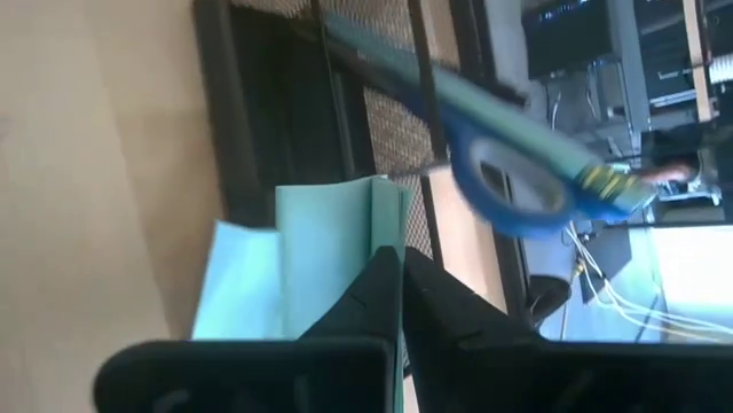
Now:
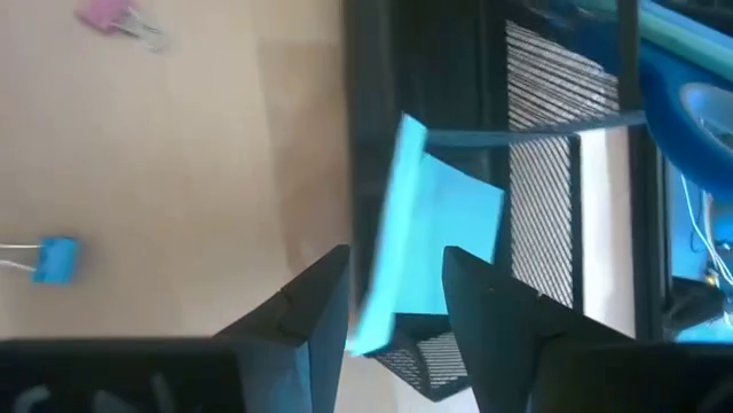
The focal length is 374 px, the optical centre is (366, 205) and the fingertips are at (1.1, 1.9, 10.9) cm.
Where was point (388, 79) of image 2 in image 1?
[249, 144]
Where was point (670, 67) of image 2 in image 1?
[460, 123]
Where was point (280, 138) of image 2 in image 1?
[147, 204]
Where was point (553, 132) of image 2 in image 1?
[408, 172]
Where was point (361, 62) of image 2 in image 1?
[226, 127]
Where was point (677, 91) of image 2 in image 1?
[468, 142]
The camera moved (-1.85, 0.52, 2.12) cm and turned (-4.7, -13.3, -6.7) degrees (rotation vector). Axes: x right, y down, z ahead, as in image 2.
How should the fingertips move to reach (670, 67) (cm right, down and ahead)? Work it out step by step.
Match in image 1: (460, 123)
Lens distortion: small
Corrected for the turn = (460, 123) rotated by (4.7, 13.3, 6.7) degrees = (576, 99)
Disparity in x = 576 − 670 = -94 px
Pixels from centre = 576 − 366 = 210 px
Depth = (focal length × move right − pixels from centre × move ahead) ÷ disparity = (374 × (-1.85) − 210 × 2.12) ÷ (-94) = (-691.9 − 445.2) ÷ (-94) = -1137.1 ÷ (-94) = 12.1 cm
Right of the camera ≈ 10.0 cm
Down from the camera ≈ -4.5 cm
From the fingertips = (right, down, depth) − fingertips = (10.0, -4.5, 12.1) − (1.1, 1.9, 10.9) = (8.9, -6.4, 1.2) cm
Would closing now pinch that exact spot? no
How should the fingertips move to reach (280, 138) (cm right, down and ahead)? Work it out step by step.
Match in image 1: (147, 204)
Lens distortion: small
Corrected for the turn = (147, 204) rotated by (4.7, 13.3, 6.7) degrees = (253, 156)
Disparity in x = 253 − 280 = -27 px
Pixels from centre = 253 − 366 = -113 px
Depth = (focal length × move right − pixels from centre × move ahead) ÷ disparity = (374 × (-1.85) − (-113) × 2.12) ÷ (-27) = (-691.9 − (-239.56)) ÷ (-27) = -452.34 ÷ (-27) = 16.8 cm
Right of the camera = (x − centre x) × depth ÷ focal length = (280 − 366) × 16.8 ÷ 374 = -3.9 cm
Down from the camera = (y − centre y) × depth ÷ focal length = (138 − 205) × 16.8 ÷ 374 = -3.0 cm
From the fingertips = (right, down, depth) − fingertips = (-3.9, -3.0, 16.8) − (1.1, 1.9, 10.9) = (-5.0, -4.9, 5.9) cm
Would closing now pinch that exact spot? no
